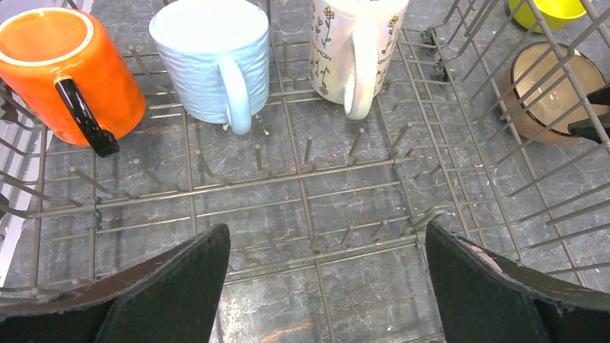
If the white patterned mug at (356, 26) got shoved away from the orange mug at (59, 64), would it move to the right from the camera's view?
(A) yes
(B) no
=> (A) yes
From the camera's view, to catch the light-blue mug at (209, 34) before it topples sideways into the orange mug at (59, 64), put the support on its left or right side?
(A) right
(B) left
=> (B) left
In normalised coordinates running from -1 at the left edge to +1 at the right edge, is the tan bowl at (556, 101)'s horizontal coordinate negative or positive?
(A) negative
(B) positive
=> (B) positive
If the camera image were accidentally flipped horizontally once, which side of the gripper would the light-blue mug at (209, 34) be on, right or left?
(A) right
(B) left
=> (A) right
